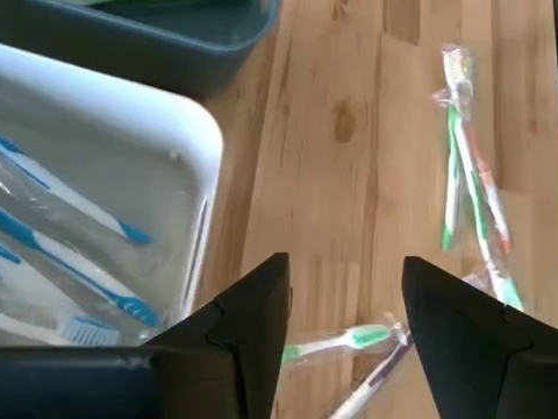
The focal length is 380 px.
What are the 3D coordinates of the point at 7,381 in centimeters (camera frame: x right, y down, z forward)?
(-2.5, 1.6, 3.7)

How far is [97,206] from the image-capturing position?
217mm

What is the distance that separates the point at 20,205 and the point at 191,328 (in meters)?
0.18

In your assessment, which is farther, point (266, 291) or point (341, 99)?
point (341, 99)

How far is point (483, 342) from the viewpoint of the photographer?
0.06m

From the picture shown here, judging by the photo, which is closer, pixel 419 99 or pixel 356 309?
pixel 356 309

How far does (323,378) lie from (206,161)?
16.4 cm

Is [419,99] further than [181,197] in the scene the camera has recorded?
Yes

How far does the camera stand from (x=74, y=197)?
0.684ft

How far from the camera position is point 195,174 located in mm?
250

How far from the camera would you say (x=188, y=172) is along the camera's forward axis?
0.25 m

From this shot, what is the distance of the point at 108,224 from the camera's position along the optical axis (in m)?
0.22

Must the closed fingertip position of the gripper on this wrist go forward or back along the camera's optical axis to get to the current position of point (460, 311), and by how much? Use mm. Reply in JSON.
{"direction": "back", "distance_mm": 39}

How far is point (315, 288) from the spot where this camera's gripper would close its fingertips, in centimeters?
16.3

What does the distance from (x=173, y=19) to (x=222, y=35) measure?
0.04 metres

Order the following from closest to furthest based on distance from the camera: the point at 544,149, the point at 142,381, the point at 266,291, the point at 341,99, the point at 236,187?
the point at 142,381 → the point at 266,291 → the point at 236,187 → the point at 341,99 → the point at 544,149

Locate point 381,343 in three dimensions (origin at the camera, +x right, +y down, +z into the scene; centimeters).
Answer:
(7.6, 9.9, 27.0)

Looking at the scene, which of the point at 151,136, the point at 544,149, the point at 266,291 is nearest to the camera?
the point at 266,291

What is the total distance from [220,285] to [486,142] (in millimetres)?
276

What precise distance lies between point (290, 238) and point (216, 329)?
8.10 inches

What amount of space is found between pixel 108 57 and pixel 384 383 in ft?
0.91

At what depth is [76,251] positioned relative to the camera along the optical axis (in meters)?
0.22

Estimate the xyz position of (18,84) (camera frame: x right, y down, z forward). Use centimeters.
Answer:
(-12.5, -6.0, 19.2)

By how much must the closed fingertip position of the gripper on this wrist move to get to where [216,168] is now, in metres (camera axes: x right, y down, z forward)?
(-0.050, -0.040, 0.080)

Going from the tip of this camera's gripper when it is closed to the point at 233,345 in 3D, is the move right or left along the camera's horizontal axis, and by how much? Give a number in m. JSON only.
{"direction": "left", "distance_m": 0.027}

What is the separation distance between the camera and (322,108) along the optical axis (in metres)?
0.30

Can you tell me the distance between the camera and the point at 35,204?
205 mm
